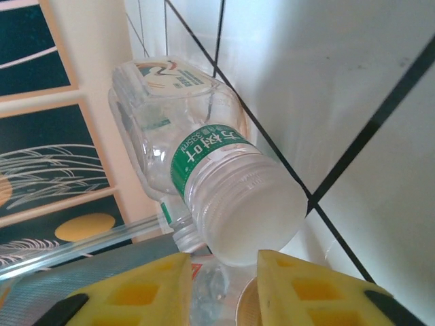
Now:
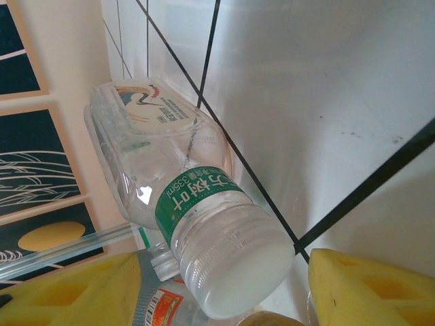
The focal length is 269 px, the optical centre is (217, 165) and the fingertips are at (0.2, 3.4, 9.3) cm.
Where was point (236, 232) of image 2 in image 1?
[243, 176]
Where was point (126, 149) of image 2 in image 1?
[145, 115]
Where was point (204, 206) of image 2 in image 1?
[216, 156]
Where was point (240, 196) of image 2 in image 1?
[250, 148]
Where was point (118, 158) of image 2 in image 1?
[137, 122]
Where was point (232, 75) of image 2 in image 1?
[244, 40]
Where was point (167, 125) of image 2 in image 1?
[182, 90]
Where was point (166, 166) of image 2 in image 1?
[181, 127]
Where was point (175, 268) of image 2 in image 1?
[196, 241]
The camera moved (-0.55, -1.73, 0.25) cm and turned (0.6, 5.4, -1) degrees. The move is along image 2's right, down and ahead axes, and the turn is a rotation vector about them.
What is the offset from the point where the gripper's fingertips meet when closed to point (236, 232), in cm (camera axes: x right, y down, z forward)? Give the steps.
Same point in image 1: (243, 176)
Lens distortion: small
Corrected for the turn = (243, 176) rotated by (-0.6, -5.4, 1) degrees = (217, 179)
Shift in y = 179 - 232 = -53 px
Pixels from centre = 179 - 165 = 14 px
Depth = (focal length · move down - pixels from centre · move ahead) / shift = (269 · (-1.73) - 14 · 0.25) / (-53) = (-465.37 - 3.5) / (-53) = -468.87 / (-53) = 8.8 cm
Right of the camera = (x - centre x) · depth / focal length = (236 - 217) · 8.8 / 269 = 0.6 cm
Down from the camera = (y - centre y) · depth / focal length = (232 - 165) · 8.8 / 269 = 2.2 cm
Offset = (right, down, depth) - fingertips = (0.6, 2.2, 8.8) - (0.2, 3.4, 9.3) = (0.4, -1.2, -0.5) cm
If I closed now, would that point be between the fingertips? maybe
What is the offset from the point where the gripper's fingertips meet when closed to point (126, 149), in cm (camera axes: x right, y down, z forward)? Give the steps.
Same point in image 1: (145, 115)
Lens distortion: small
Corrected for the turn = (145, 115) rotated by (-0.6, -5.4, 1) degrees = (118, 115)
Shift in y = 115 - 149 = -34 px
Pixels from centre = 115 - 165 = -50 px
Depth = (focal length · move down - pixels from centre · move ahead) / shift = (269 · (-1.73) - (-50) · 0.25) / (-34) = (-465.37 - (-12.5)) / (-34) = -452.87 / (-34) = 13.3 cm
Right of the camera = (x - centre x) · depth / focal length = (126 - 217) · 13.3 / 269 = -4.5 cm
Down from the camera = (y - centre y) · depth / focal length = (149 - 165) · 13.3 / 269 = -0.8 cm
Offset = (right, down, depth) - fingertips = (-4.5, -0.8, 13.3) - (0.2, 3.4, 9.3) = (-4.7, -4.2, 4.0) cm
If I closed now, would that point be between the fingertips? no
